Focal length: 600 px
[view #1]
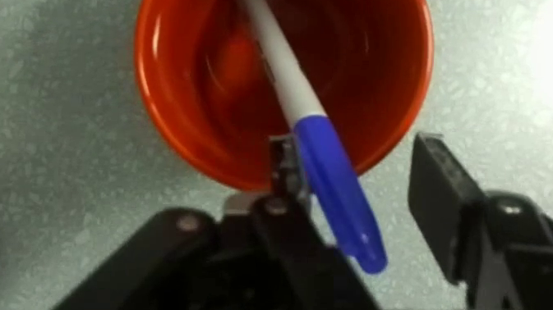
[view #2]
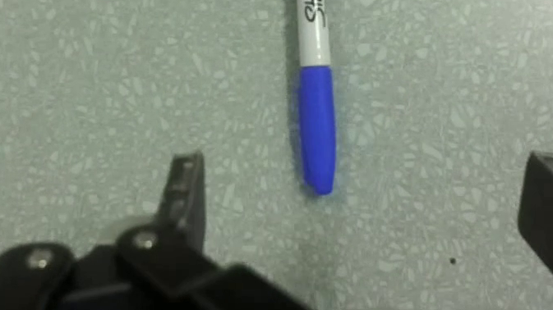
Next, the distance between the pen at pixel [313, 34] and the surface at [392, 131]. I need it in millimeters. About 53mm
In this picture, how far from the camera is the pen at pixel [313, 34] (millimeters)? About 248mm
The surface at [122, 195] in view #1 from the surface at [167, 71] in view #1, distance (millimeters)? About 97mm
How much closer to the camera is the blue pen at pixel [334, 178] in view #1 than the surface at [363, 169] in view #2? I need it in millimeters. 93mm
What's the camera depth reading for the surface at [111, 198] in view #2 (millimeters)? About 267mm
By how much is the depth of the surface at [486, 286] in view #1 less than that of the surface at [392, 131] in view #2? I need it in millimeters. 140mm
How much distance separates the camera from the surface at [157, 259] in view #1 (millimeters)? About 108mm
